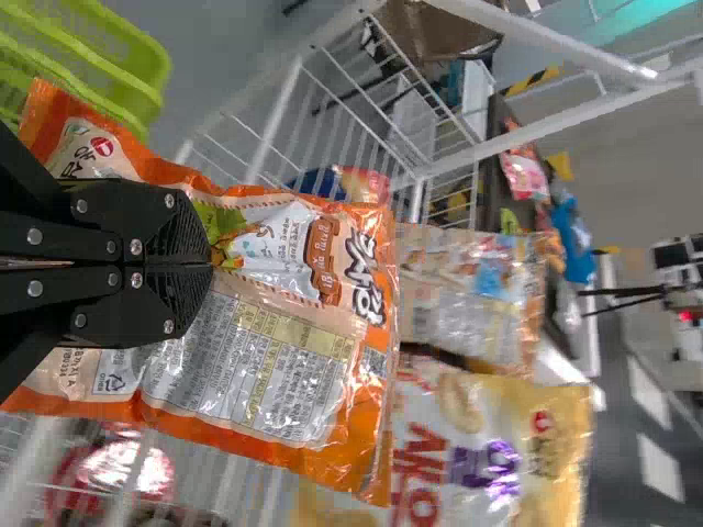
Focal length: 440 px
In this image, the depth of the spot at pixel (147, 53) is roughly 0.47 meters.
In the depth comparison of the spot at pixel (76, 470) and the spot at pixel (627, 52), the closer one is the spot at pixel (76, 470).
From the camera's viewpoint, the farther of the spot at pixel (542, 467) and the spot at pixel (235, 38) is the spot at pixel (235, 38).
The segment joining the spot at pixel (76, 470) and the spot at pixel (235, 38) has a length of 1.69 meters.
The camera is separated from the spot at pixel (687, 156) by 1.71 meters.
The distance between the lens and the spot at pixel (665, 35) is 1.80 meters.
